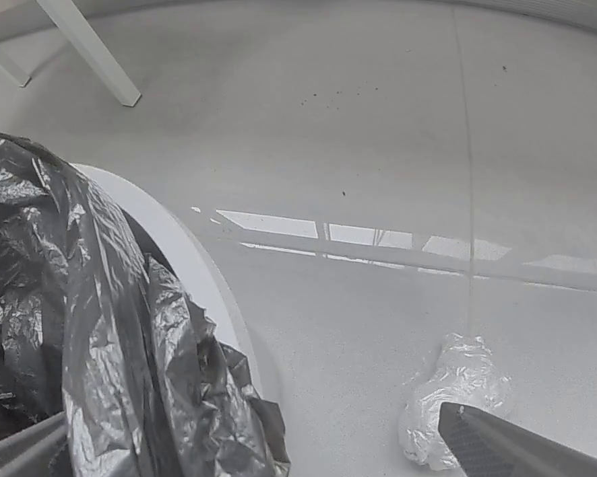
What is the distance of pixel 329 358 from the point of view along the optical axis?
1.082ft

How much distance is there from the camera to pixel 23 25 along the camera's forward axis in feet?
2.01

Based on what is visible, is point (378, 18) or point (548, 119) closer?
point (548, 119)

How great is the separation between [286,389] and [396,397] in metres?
0.11

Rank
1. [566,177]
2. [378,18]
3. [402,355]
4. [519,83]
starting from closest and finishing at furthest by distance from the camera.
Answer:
[402,355], [566,177], [519,83], [378,18]

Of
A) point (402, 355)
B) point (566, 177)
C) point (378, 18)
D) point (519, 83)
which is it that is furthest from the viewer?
point (378, 18)

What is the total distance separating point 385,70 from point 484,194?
21.5 cm

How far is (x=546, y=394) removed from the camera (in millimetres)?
292

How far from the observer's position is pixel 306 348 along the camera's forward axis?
13.21 inches

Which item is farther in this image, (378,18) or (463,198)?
(378,18)

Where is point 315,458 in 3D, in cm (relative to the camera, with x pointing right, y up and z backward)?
(1.9, -20.7, -29.7)

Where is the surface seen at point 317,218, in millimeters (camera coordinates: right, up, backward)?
(21, 22, -382)

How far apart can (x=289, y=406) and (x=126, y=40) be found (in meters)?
0.66

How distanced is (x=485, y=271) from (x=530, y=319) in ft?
0.23

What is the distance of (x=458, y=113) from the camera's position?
16.25 inches

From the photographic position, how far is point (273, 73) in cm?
46.7

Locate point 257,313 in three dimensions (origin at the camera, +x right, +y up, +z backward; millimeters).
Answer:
(-42, -77, -353)

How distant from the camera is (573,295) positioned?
32.2 cm

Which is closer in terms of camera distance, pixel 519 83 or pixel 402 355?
pixel 402 355

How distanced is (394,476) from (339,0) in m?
0.66

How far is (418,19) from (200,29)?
359mm

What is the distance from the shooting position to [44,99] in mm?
522

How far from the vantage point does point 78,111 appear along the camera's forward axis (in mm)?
493
